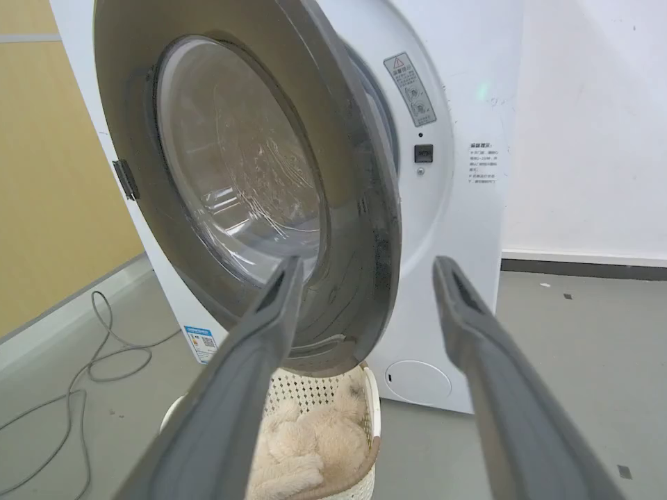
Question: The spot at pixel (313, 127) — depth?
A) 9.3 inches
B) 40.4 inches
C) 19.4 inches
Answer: A) 9.3 inches

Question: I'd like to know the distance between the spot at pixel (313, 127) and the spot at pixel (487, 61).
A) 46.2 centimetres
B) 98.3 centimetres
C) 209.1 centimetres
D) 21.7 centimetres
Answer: D) 21.7 centimetres

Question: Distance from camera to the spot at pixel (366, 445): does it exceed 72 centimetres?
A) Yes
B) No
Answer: B) No

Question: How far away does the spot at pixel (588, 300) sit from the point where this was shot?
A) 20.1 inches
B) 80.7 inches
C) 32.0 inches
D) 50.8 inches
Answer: C) 32.0 inches

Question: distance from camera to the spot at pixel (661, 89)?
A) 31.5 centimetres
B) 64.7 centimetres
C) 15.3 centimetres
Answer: B) 64.7 centimetres

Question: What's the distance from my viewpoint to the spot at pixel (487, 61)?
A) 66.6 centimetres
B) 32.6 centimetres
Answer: B) 32.6 centimetres

